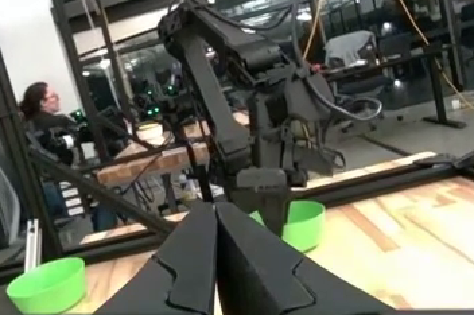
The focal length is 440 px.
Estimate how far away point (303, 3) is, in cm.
363.2
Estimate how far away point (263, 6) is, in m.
3.639
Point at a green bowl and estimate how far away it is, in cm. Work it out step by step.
Location: (49, 288)
Edge pixels: (12, 301), (85, 277)
Span in pixels = sqrt((85 - 12)**2 + (301 - 277)**2) = 77 px
Actual span ~ 10.4 cm
Distance = focal length * actual span / span in pixels = 440 * 10.4 / 77 = 59.4 cm
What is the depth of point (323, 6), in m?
3.627
